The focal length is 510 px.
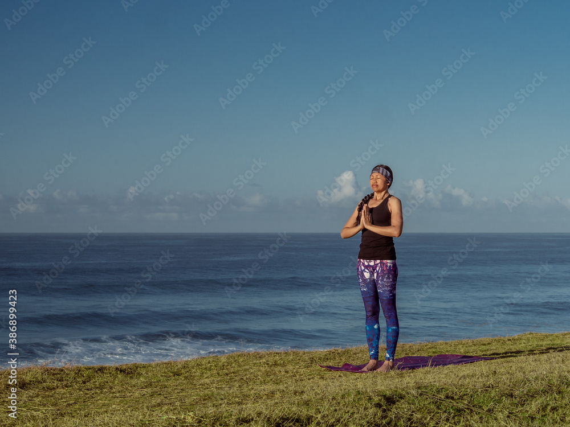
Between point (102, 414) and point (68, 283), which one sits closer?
point (102, 414)

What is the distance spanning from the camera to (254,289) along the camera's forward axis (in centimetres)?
4778

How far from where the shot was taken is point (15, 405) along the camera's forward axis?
17.1ft

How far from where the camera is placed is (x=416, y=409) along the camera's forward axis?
452cm

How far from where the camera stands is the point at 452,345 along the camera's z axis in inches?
399

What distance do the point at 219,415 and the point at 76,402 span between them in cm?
214

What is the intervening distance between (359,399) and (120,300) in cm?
3806

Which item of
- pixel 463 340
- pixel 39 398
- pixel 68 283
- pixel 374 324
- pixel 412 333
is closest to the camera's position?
pixel 39 398

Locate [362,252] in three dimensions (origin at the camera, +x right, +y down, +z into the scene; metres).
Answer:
(1.09, 0.55, 7.09)

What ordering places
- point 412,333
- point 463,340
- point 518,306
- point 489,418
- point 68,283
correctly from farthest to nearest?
1. point 68,283
2. point 518,306
3. point 412,333
4. point 463,340
5. point 489,418

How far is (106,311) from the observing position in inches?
1362

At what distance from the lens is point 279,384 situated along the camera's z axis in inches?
244

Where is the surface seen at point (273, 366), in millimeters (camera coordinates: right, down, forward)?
(-178, 2328, 7688)

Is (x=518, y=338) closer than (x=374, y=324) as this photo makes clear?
No

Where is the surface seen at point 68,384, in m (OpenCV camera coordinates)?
(-2.77, 2.19, 6.46)

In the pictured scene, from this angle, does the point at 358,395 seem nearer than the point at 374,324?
Yes

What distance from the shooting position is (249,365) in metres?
7.83

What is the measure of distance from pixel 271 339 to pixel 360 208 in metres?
18.8

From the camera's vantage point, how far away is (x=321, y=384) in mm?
5859

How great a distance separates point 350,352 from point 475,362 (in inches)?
86.3

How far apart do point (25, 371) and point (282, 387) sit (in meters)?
3.68

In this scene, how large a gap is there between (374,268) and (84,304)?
3563 centimetres

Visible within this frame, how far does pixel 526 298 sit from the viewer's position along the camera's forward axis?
138 feet
